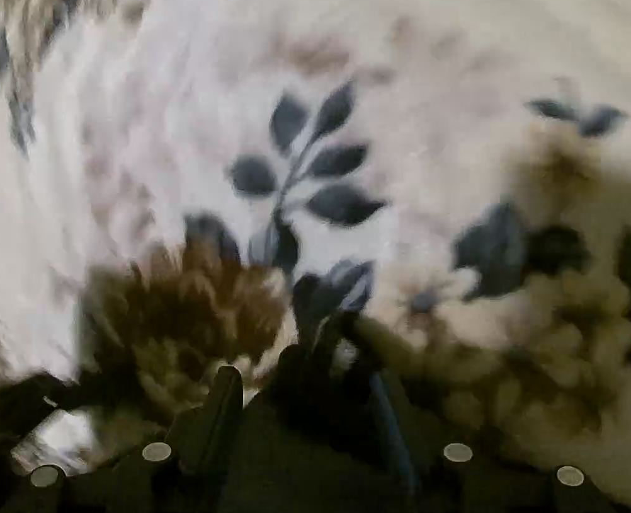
Is pixel x=588, y=112 more than 7 centimetres from where the picture was taken? Return a boolean.
Answer: True
How far away does pixel x=506, y=162 sit from the point where this was shot, in centimeters? Write numbers in words.
Answer: Thirteen centimetres
Find the depth of pixel x=392, y=248. [centimeters] Write numbers in words.
Answer: Fifteen centimetres
At what distance from the camera does pixel x=521, y=384 appear, in centimeters? Write numbers in words.
Answer: Fourteen centimetres
Camera-to-pixel x=587, y=221 range, in centimeters? Write numbers in words.
Answer: Twelve centimetres
